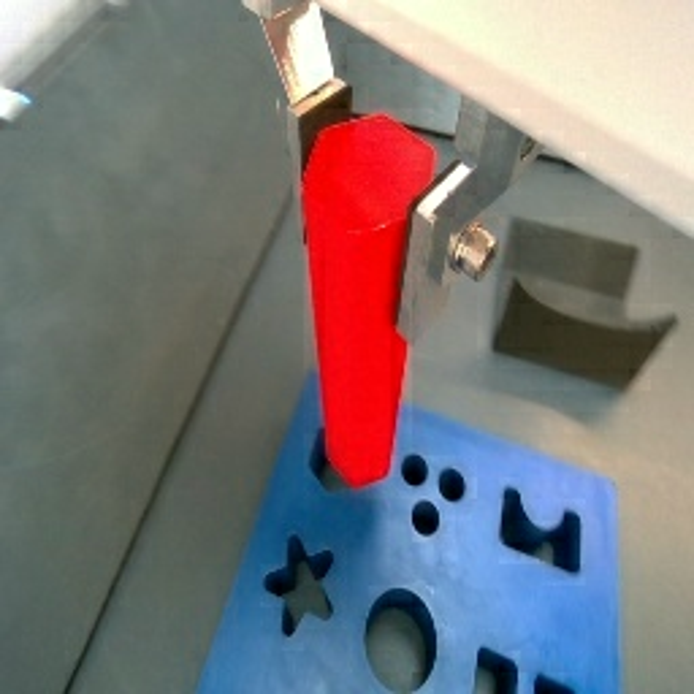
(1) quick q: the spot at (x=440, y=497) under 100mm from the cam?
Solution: no
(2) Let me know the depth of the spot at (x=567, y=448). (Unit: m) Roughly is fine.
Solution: 0.36m
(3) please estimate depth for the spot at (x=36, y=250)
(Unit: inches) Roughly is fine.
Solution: 12in
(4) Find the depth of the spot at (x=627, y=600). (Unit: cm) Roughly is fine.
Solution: 30cm
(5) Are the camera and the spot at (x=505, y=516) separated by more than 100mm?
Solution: yes
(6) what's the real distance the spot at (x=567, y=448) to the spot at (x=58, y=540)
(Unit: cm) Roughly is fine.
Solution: 40cm
